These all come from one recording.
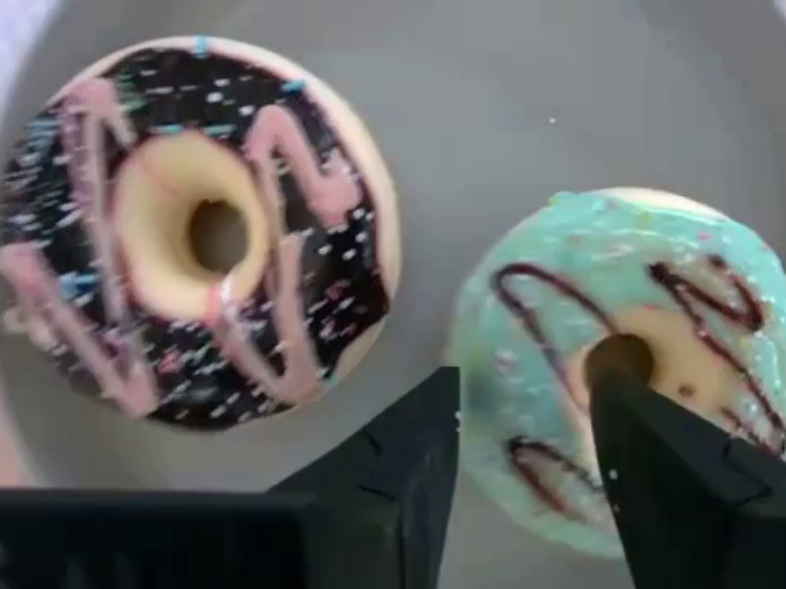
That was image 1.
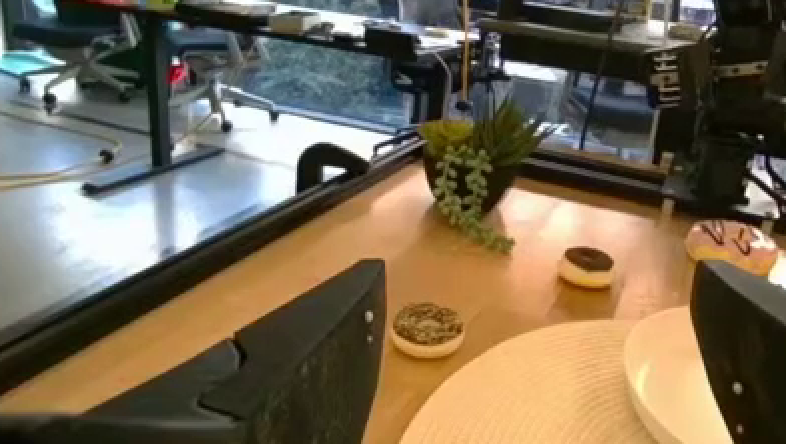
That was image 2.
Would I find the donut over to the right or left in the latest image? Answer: right
